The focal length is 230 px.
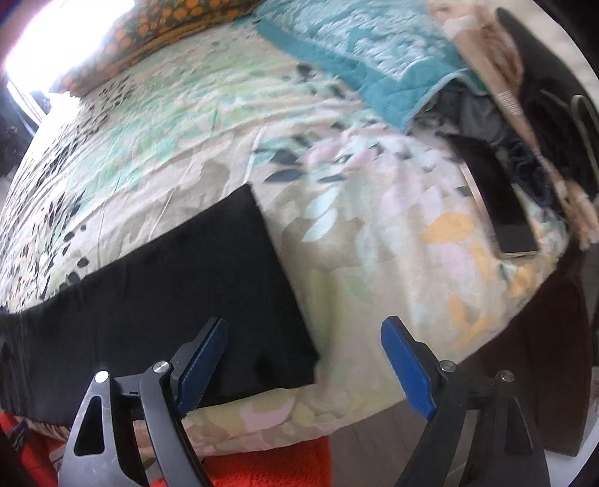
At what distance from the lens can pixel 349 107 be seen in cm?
23.3

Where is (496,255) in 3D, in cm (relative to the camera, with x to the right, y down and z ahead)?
(17.1, -0.1, 15.0)

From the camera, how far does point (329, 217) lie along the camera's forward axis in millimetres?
174

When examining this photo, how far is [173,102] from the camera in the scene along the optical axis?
0.927 ft

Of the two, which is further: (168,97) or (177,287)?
(168,97)

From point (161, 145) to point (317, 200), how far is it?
0.748 feet

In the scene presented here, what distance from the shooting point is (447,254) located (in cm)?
15.5

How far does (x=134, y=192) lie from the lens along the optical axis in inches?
8.21

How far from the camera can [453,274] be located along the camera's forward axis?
150 mm

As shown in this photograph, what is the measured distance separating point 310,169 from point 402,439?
0.867 meters

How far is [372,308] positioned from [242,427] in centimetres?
12.7

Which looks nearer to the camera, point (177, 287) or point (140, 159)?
point (177, 287)

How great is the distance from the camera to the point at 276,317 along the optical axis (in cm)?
14.0

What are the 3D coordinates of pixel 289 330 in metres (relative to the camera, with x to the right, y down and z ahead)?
(-0.008, 0.045, 0.139)

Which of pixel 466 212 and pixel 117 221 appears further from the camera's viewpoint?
pixel 117 221

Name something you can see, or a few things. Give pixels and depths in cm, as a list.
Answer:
- phone [498, 209]: 16.5 cm

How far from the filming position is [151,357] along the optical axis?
13.9 cm

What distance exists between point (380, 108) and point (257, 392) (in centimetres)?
30.1
